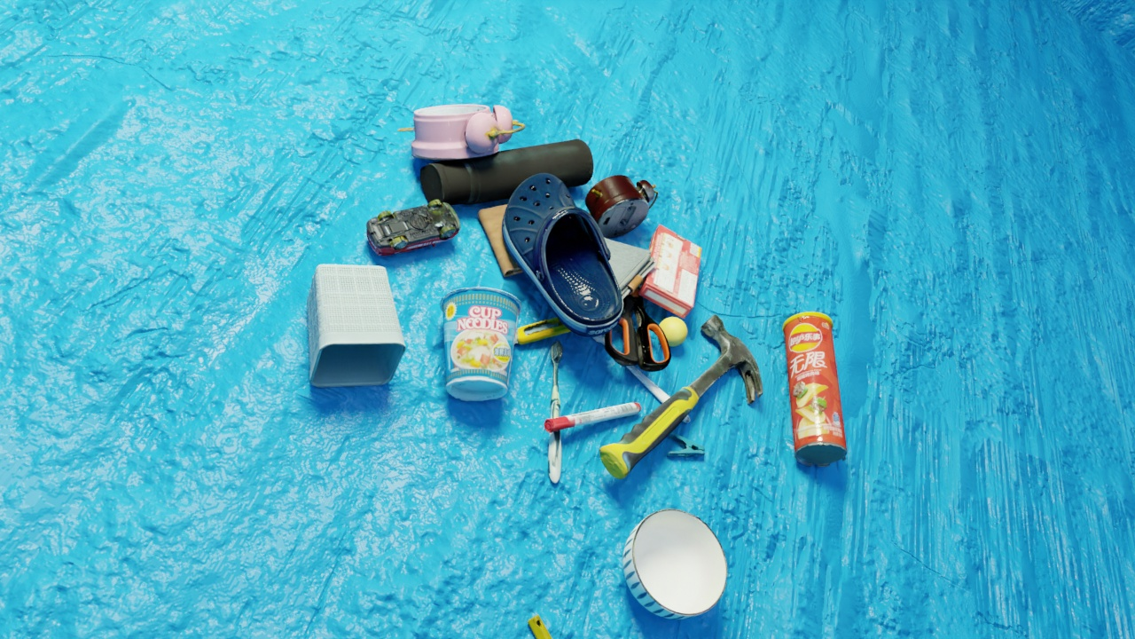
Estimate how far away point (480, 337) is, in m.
0.895
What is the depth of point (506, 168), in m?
1.093
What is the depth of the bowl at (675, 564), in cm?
90.4
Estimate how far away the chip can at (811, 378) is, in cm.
114.0
